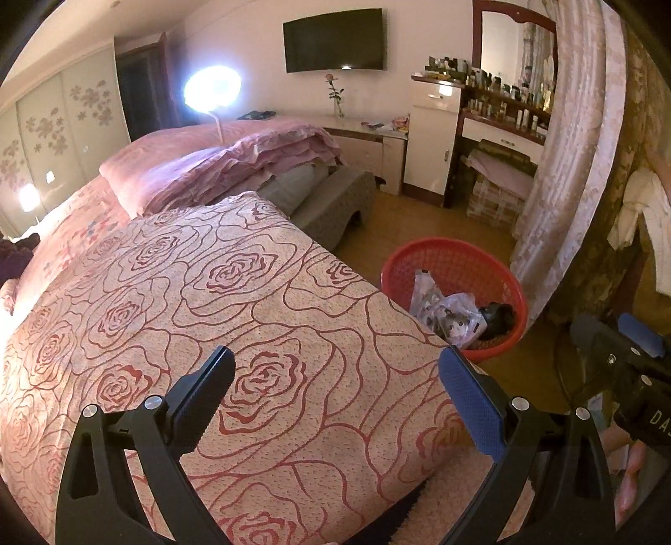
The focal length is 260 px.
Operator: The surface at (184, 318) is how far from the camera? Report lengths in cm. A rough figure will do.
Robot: Roughly 22cm
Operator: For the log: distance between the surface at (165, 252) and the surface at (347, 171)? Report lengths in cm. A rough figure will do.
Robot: Roughly 102cm
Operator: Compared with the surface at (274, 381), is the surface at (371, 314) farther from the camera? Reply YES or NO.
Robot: YES
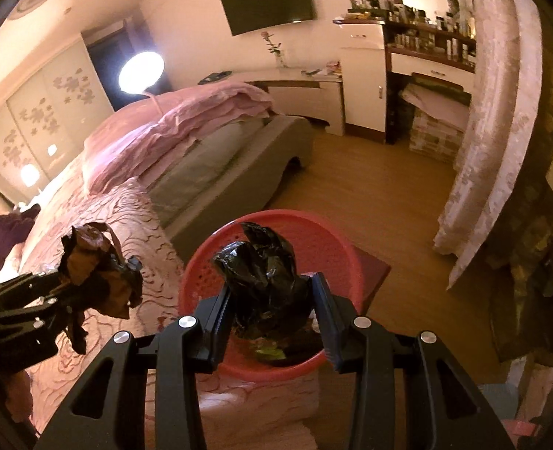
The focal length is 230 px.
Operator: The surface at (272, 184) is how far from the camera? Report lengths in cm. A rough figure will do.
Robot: Roughly 107cm
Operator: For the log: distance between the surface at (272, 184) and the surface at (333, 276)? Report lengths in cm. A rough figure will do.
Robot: Roughly 84cm
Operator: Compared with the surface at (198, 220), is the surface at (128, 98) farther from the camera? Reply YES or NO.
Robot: YES
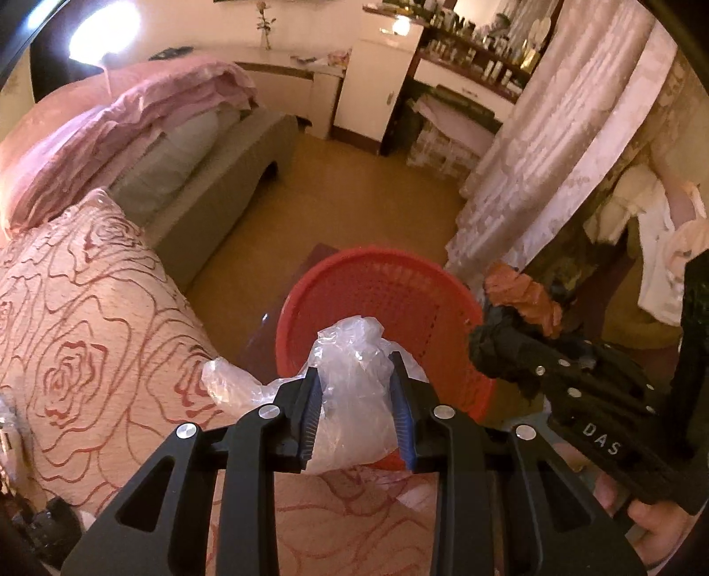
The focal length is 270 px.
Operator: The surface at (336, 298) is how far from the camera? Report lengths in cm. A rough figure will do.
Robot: Roughly 28cm
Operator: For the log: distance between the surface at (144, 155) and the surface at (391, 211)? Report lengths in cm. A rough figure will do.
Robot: Roughly 95cm
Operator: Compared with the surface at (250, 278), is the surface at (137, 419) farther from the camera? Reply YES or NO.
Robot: NO
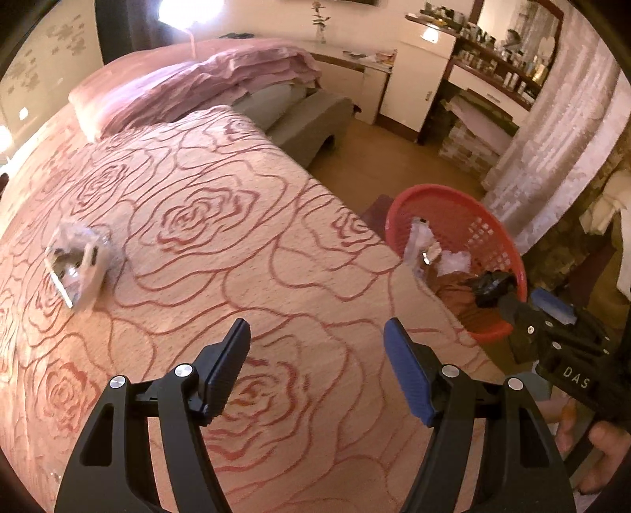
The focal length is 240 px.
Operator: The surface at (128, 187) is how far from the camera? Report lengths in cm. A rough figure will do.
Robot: Roughly 17cm
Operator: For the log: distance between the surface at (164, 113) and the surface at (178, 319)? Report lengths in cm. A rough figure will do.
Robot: Roughly 59cm
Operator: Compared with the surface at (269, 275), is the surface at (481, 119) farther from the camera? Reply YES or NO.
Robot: YES
